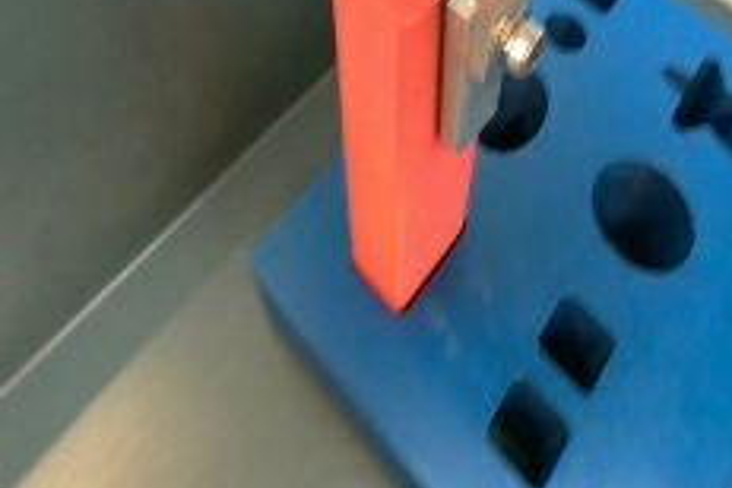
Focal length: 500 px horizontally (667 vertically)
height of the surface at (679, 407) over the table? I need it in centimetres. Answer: 5.0 cm
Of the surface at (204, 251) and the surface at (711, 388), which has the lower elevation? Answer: The surface at (204, 251)
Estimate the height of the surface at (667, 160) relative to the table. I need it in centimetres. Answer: 5.0 cm
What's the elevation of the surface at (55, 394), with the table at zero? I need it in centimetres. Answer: 0.0 cm
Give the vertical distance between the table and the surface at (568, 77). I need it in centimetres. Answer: 5.0 cm
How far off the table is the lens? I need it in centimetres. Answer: 22.9 cm
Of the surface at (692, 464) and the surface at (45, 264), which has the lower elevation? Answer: The surface at (45, 264)
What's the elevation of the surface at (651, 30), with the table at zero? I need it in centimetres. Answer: 5.1 cm
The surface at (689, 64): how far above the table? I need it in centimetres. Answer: 5.0 cm
